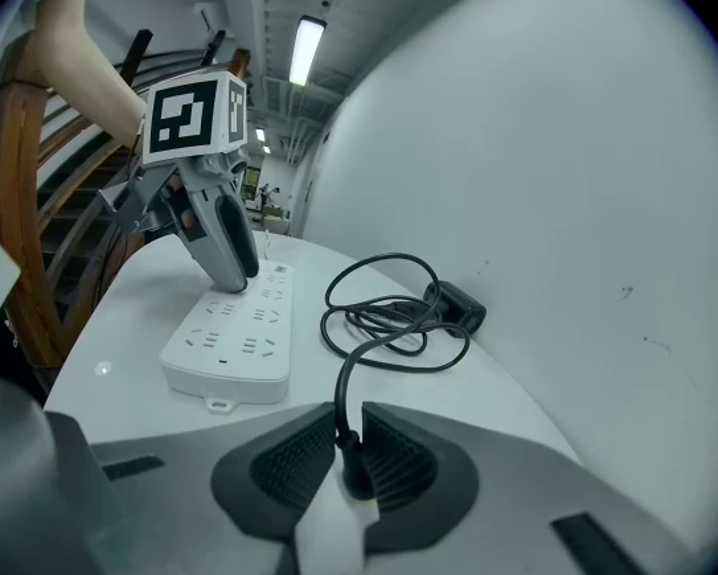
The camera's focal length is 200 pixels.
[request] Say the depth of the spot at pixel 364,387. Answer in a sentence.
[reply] The camera sees the spot at pixel 364,387 at a depth of 0.165 m.
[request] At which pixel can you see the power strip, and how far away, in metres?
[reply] 229,345, 0.123 m
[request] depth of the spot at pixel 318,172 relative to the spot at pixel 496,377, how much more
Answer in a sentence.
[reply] The camera's distance to the spot at pixel 318,172 is greater than its distance to the spot at pixel 496,377 by 2.250 m.
